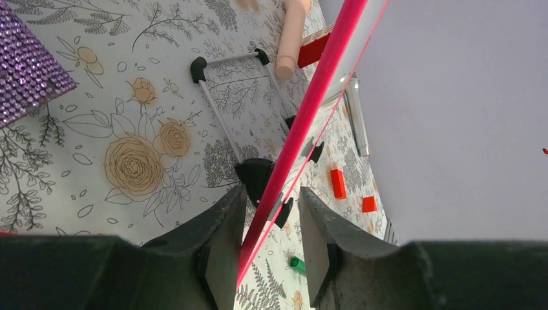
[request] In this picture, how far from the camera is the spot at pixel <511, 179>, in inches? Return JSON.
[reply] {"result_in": 28.1}
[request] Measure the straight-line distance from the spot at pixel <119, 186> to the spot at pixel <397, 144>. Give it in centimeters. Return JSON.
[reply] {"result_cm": 78.8}
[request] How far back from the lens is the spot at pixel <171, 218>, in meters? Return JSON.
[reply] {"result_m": 0.187}
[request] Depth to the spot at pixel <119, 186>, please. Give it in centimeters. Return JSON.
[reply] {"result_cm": 16.2}
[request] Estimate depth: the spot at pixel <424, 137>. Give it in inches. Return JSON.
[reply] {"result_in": 30.6}
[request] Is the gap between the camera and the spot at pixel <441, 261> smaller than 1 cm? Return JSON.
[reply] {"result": false}
